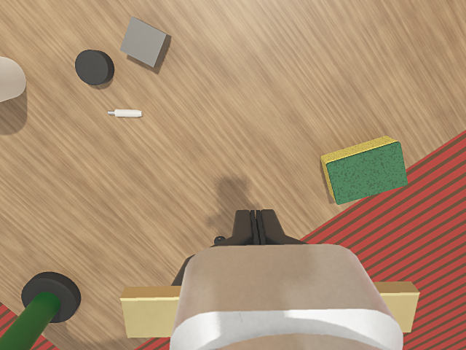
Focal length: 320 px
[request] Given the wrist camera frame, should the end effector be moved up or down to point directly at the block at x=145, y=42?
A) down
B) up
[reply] B)
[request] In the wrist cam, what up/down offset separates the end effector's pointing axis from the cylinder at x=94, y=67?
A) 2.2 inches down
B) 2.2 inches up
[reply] B)
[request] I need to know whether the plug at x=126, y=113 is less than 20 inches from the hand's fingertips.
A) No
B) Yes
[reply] B)
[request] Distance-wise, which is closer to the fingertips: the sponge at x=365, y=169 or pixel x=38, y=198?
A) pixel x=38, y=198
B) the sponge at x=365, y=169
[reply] B)
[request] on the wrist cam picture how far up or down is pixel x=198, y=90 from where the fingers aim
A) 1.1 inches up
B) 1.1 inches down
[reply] A)
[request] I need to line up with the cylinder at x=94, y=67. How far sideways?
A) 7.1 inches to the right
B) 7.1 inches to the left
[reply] B)
